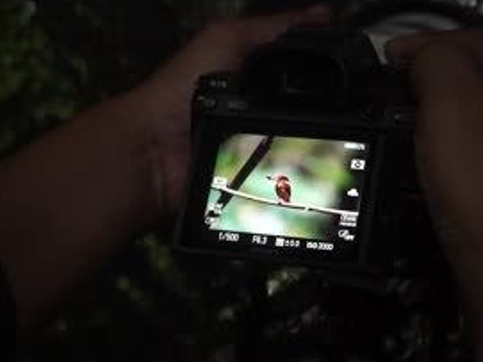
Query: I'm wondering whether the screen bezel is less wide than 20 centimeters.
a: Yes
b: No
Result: a
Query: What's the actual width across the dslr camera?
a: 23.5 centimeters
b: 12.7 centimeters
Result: b
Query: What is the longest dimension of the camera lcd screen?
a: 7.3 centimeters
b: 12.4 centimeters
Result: a
